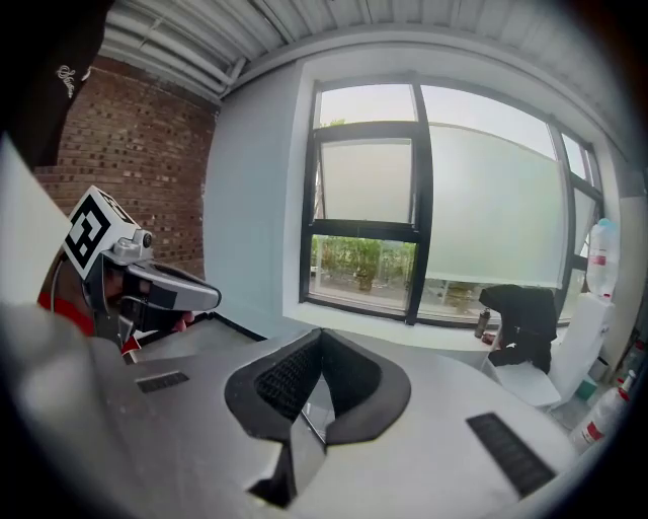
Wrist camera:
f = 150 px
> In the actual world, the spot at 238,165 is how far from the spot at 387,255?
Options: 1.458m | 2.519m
1.458m
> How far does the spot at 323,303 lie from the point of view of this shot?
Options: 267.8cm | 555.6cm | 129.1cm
129.1cm
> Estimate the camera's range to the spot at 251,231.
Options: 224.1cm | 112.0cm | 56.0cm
112.0cm
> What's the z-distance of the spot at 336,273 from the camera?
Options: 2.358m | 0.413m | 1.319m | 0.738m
1.319m
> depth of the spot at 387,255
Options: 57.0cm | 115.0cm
115.0cm
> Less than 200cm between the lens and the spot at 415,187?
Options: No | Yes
Yes
